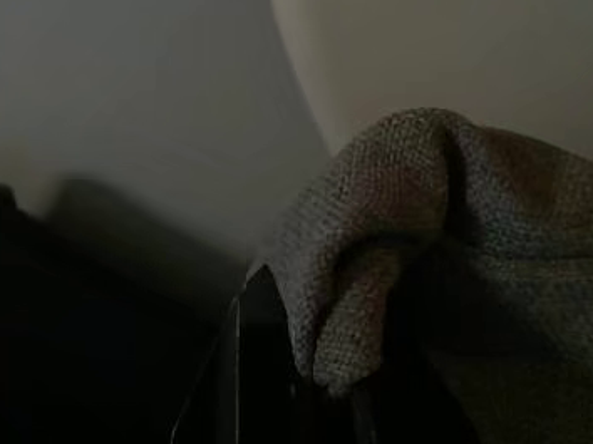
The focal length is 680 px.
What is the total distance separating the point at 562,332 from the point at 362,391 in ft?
0.107

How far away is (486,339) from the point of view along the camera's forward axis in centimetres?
9.7

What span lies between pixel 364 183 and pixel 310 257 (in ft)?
0.034

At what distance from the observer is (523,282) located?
0.090m

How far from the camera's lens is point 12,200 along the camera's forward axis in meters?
0.572

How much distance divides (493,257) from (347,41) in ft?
0.794

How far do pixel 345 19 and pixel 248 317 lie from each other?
0.254 metres

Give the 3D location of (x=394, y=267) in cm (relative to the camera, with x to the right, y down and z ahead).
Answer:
(1.1, 0.5, 8.1)

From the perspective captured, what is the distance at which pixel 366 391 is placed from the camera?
74mm

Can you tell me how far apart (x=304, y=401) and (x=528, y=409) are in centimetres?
3.8

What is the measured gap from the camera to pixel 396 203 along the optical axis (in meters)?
0.078

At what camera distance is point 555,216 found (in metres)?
0.086

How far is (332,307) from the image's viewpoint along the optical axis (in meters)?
0.078

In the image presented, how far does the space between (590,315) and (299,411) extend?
0.042 metres

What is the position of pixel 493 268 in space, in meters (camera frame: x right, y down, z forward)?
(0.025, 0.006, 0.090)

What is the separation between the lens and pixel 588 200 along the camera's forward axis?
8.9cm

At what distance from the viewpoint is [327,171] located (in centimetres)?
8.3

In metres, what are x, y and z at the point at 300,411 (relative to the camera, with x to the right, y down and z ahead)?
(0.000, 0.020, 0.072)
